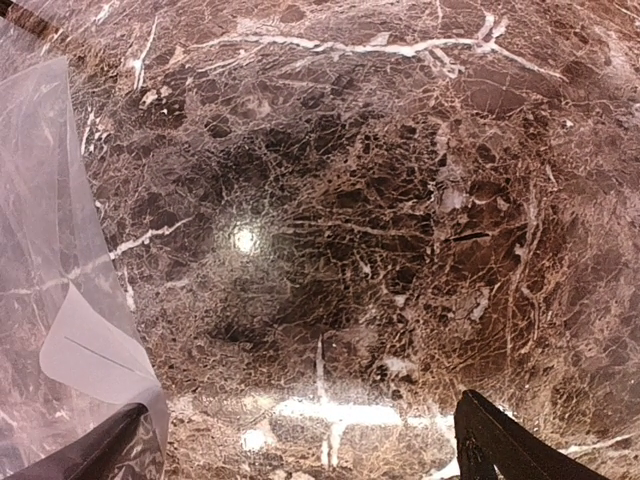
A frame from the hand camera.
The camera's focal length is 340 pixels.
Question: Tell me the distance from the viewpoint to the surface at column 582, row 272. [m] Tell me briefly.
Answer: I'd say 0.126 m.

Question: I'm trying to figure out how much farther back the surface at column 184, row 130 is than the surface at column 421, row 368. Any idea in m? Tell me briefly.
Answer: Roughly 0.048 m.

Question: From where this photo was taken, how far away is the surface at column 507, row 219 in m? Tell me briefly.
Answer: Depth: 0.139 m.

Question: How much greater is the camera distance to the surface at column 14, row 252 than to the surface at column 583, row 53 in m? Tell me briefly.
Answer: Looks like 0.114 m.

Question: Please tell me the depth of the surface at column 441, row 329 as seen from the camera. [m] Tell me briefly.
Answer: 0.144 m from the camera.

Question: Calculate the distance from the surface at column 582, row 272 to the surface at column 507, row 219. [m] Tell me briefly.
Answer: Somewhere around 0.047 m.

